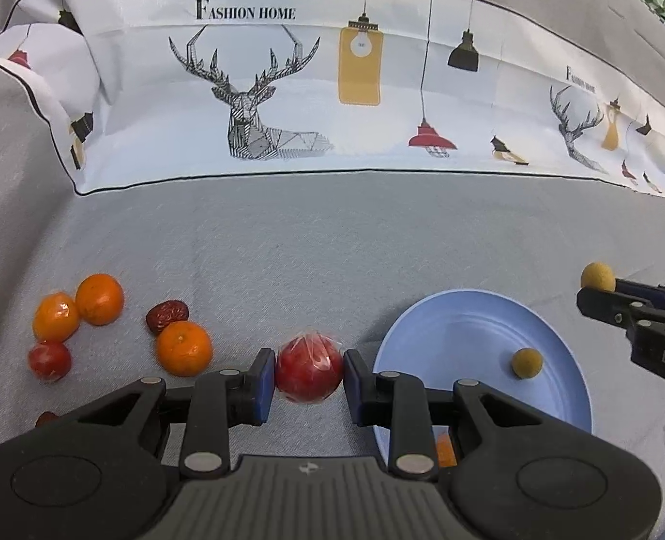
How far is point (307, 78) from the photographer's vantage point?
1.367 feet

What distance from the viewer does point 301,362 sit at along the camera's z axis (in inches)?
5.21

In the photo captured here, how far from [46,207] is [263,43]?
1.038ft

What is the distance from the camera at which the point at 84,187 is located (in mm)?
319

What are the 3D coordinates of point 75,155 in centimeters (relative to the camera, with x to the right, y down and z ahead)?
(-27.7, -12.6, 30.5)

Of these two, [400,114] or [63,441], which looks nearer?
[63,441]

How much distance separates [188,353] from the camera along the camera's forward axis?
200 mm

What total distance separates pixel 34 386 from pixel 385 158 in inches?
16.88

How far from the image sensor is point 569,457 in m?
0.05

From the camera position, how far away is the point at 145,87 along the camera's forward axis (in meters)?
0.36

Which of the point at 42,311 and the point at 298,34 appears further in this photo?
the point at 298,34

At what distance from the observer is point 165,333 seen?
20.6cm

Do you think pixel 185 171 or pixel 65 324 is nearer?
pixel 65 324

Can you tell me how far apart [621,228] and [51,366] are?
705 millimetres

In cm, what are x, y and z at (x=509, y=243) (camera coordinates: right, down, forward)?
(19.4, -2.9, 36.1)

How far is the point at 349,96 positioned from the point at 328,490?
46.6 cm

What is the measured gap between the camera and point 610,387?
0.26 metres

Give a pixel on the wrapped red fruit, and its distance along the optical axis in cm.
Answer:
(308, 369), 13.2 cm

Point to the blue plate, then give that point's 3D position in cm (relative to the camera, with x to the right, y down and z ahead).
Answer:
(458, 329), at (10.0, 4.7, 27.3)
